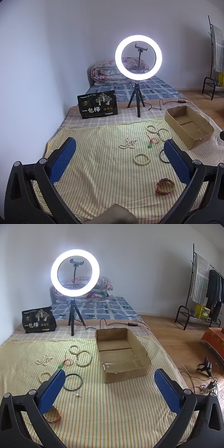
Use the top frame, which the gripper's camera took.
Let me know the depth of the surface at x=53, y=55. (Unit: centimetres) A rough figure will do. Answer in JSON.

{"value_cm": 52}

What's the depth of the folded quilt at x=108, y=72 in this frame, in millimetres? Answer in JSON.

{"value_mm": 1257}

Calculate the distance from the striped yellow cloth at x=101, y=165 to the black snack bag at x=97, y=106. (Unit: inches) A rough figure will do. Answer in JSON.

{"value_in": 14}

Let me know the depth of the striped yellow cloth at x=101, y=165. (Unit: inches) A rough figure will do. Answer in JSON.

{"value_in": 14}

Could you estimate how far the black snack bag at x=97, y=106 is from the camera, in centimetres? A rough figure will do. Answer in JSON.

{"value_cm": 64}

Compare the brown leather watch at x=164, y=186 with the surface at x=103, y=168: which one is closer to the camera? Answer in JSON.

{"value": "brown leather watch at x=164, y=186"}

